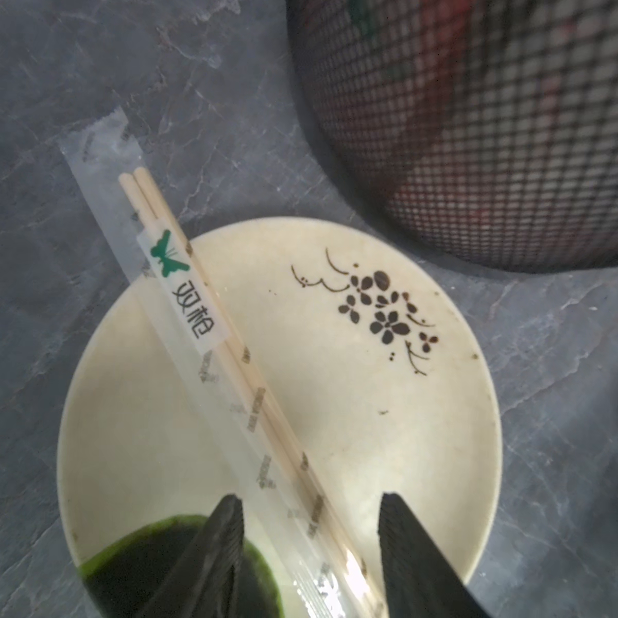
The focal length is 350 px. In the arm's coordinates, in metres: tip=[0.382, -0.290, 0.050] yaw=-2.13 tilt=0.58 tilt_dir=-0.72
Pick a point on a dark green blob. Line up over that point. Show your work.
Dark green blob: at (140, 556)
Spot straight below the gripper: (303, 481)
Offset right in the picture: about -0.055 m
Offset up in the picture: about -0.024 m
Picture right, in the arm's axes = (cos(yaw), sin(yaw)) = (cos(-2.13), sin(-2.13)) = (-0.531, -0.848)
Picture up, in the arm's axes = (-sin(yaw), cos(yaw)) = (0.848, -0.531)
Move = offset right * picture right + offset up * picture up = -0.055 * (-0.531, -0.848) + (-0.024) * (0.848, -0.531) = (0.009, 0.059) m
Target = tip + move = (0.382, -0.290) + (0.009, 0.059) = (0.391, -0.231) m
Length of the move = sqrt(0.009^2 + 0.059^2) = 0.060 m
Lined up before moving (within 0.02 m)? 0.060 >= 0.02, so no
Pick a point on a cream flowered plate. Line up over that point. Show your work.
Cream flowered plate: at (353, 407)
Spot straight below the gripper: (303, 481)
Offset right in the picture: about 0.021 m
Offset up in the picture: about 0.020 m
Picture right, in the arm's axes = (cos(yaw), sin(yaw)) = (cos(-2.13), sin(-2.13)) = (-0.531, -0.848)
Picture up, in the arm's axes = (-sin(yaw), cos(yaw)) = (0.848, -0.531)
Move = offset right * picture right + offset up * picture up = 0.021 * (-0.531, -0.848) + 0.020 * (0.848, -0.531) = (0.006, -0.028) m
Target = tip + move = (0.382, -0.290) + (0.006, -0.028) = (0.388, -0.318) m
Length of the move = sqrt(0.006^2 + (-0.028)^2) = 0.029 m
Lined up before moving (within 0.02 m)? 0.029 >= 0.02, so no
